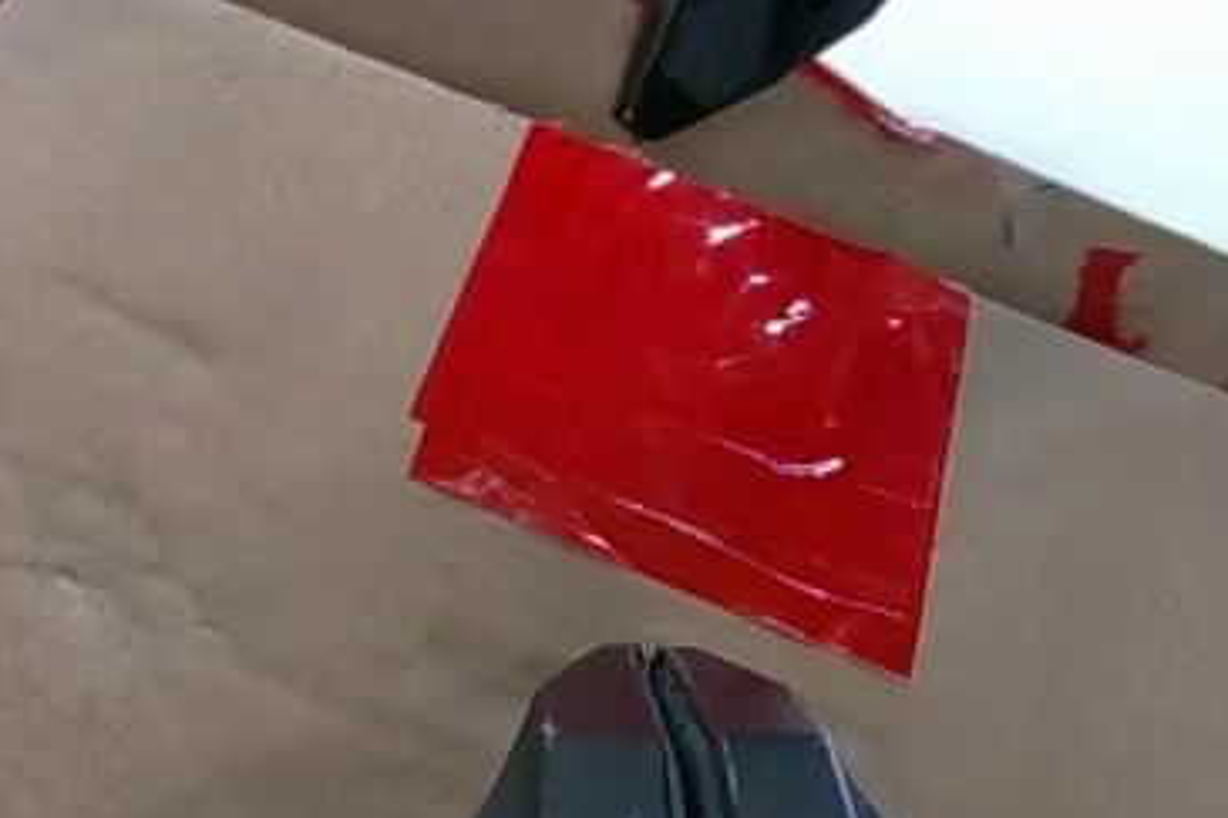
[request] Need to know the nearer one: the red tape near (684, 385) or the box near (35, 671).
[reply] The box
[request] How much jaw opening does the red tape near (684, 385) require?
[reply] 4.7 cm
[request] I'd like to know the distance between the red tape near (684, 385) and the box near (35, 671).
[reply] 6.0 cm
